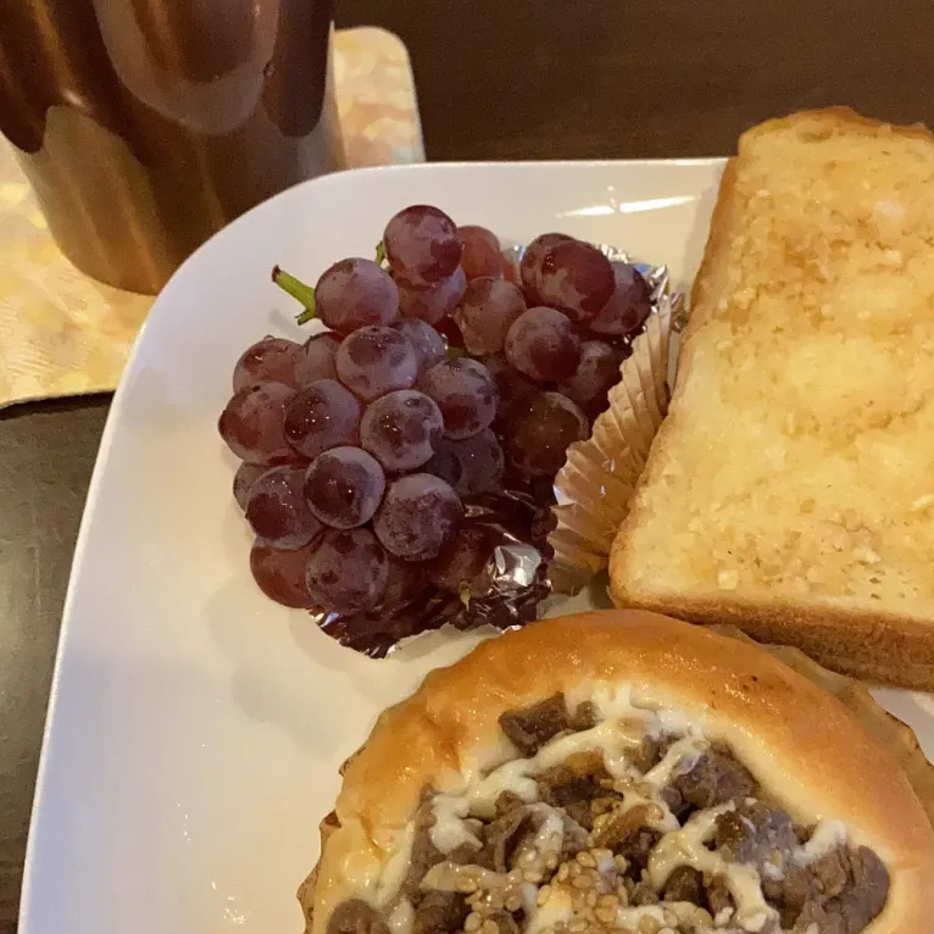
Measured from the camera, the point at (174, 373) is 37 cm away.
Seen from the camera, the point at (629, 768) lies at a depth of 30 cm.
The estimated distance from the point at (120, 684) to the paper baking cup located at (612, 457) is 10 cm.
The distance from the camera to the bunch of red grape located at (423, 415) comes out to 33 cm.
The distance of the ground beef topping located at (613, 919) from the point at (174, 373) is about 15 cm.
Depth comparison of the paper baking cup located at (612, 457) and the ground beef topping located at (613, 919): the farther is the paper baking cup.
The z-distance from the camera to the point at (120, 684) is 34 cm.
